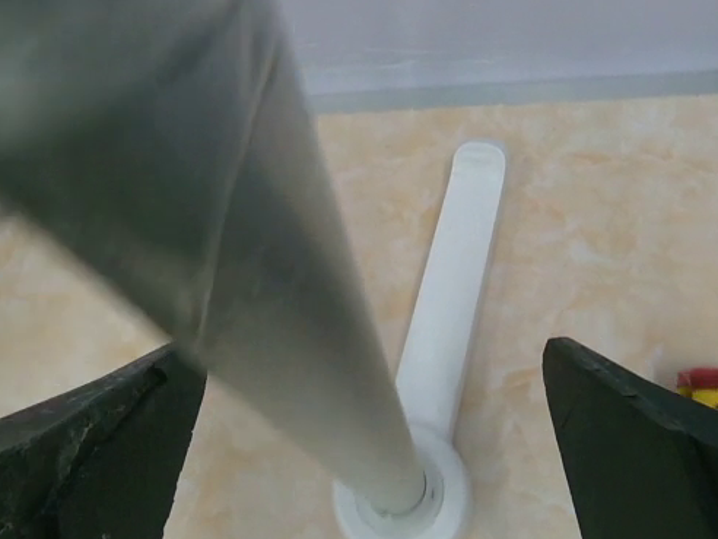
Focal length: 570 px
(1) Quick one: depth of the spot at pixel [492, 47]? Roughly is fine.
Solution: approx. 35 centimetres
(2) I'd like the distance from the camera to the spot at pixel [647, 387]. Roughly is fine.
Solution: approx. 11 centimetres
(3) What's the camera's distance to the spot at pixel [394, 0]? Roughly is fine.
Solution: approx. 34 centimetres
